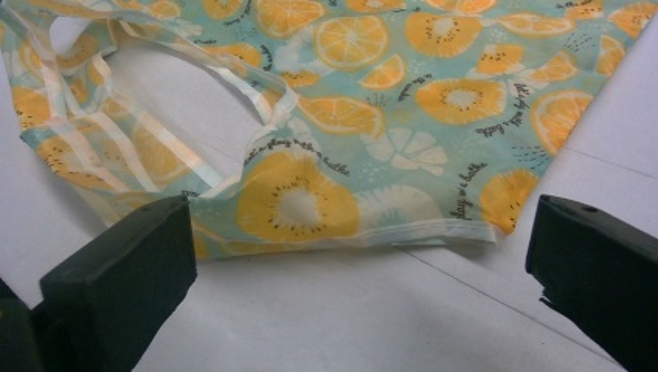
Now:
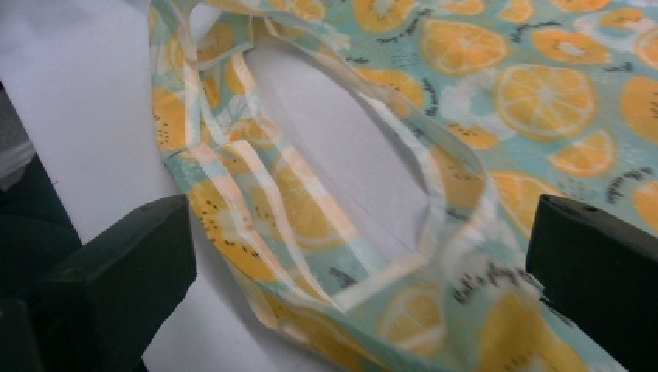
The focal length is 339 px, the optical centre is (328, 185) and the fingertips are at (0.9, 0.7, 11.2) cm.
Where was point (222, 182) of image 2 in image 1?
[70, 136]
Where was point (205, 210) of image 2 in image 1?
[51, 153]
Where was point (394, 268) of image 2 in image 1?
[232, 178]
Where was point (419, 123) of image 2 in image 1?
[254, 76]
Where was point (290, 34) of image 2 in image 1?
[150, 33]
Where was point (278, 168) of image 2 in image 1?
[135, 129]
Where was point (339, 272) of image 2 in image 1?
[188, 192]
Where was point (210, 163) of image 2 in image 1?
[60, 126]
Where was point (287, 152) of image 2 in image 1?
[141, 116]
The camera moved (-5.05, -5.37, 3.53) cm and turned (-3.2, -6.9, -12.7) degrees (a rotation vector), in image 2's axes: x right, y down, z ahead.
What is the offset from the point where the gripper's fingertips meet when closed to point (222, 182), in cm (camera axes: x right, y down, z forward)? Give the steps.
Same point in image 1: (70, 136)
Lens distortion: small
With the camera's turn undone = (70, 136) rotated by (3.2, 6.9, 12.7) degrees = (144, 73)
Shift in y = 73 - 182 = -109 px
Pixels from centre = 73 - 185 = -112 px
Depth = (focal length * move down - pixels from centre * move ahead) / shift = (339 * (-5.37) - (-112) * 3.53) / (-109) = (-1820.43 - (-395.36)) / (-109) = -1425.07 / (-109) = 13.1 cm
Right of the camera = (x - centre x) * depth / focal length = (222 - 328) * 13.1 / 339 = -4.1 cm
Down from the camera = (y - centre y) * depth / focal length = (182 - 185) * 13.1 / 339 = -0.1 cm
Offset = (right, down, depth) - fingertips = (-4.1, -0.1, 13.1) - (0.9, 0.7, 11.2) = (-5.0, -0.8, 1.9) cm
Between the fingers? no
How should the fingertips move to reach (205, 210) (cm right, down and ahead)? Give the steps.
Same point in image 1: (51, 153)
Lens distortion: small
With the camera's turn undone = (51, 153) rotated by (3.2, 6.9, 12.7) degrees = (125, 86)
Shift in y = 86 - 210 = -124 px
Pixels from centre = 86 - 185 = -99 px
Depth = (focal length * move down - pixels from centre * move ahead) / shift = (339 * (-5.37) - (-99) * 3.53) / (-124) = (-1820.43 - (-349.47)) / (-124) = -1470.96 / (-124) = 11.9 cm
Right of the camera = (x - centre x) * depth / focal length = (205 - 328) * 11.9 / 339 = -4.3 cm
Down from the camera = (y - centre y) * depth / focal length = (210 - 185) * 11.9 / 339 = 0.9 cm
Offset = (right, down, depth) - fingertips = (-4.3, 0.9, 11.9) - (0.9, 0.7, 11.2) = (-5.2, 0.2, 0.7) cm
Between the fingers? no
